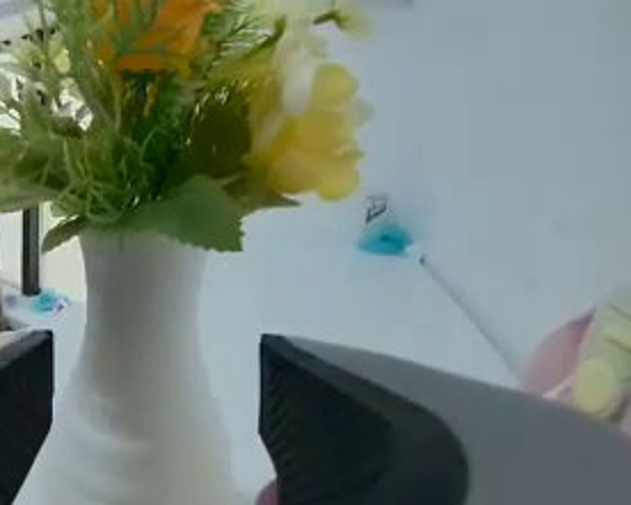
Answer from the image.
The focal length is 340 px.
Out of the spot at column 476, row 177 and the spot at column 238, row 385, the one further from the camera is the spot at column 476, row 177.
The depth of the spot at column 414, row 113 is 102.0 centimetres.
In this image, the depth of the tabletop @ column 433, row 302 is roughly 65.3 centimetres.
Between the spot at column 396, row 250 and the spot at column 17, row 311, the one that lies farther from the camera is the spot at column 17, row 311.
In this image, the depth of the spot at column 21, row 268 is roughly 139.7 centimetres.
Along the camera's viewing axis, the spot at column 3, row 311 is 120.0 centimetres out.
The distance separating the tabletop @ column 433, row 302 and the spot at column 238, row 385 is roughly 42.6 centimetres.
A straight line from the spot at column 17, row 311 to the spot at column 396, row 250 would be 167.3 centimetres long.
